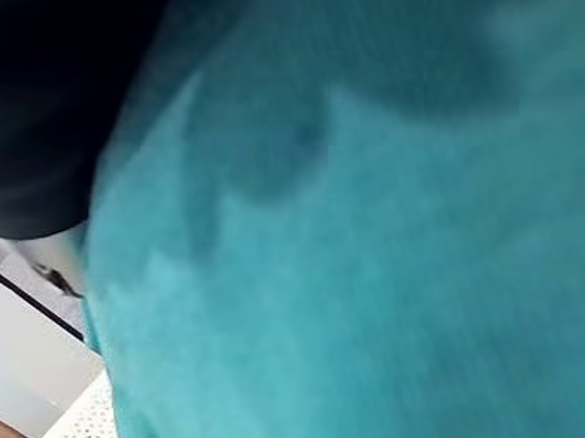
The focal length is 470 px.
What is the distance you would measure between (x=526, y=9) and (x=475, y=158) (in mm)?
23

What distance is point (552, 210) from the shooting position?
0.270 ft

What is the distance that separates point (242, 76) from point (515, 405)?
7.2 cm

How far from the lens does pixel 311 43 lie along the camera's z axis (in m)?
0.082

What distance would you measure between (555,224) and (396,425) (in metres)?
0.042

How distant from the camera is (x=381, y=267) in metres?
0.088

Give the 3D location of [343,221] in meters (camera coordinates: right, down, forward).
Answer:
(0.009, 0.000, 0.088)

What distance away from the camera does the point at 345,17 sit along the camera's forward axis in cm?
8.3

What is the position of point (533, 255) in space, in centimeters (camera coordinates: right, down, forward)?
(3.8, 0.6, 8.4)

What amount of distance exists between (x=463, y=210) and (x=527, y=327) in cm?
2.1

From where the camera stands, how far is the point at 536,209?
0.083 meters

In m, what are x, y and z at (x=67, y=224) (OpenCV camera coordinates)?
(-0.040, 0.001, 0.080)

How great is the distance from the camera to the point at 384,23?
0.082m

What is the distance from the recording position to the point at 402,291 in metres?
0.088

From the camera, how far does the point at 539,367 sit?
8.3 cm

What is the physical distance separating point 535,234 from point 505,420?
3.1 cm

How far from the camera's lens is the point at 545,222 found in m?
0.083
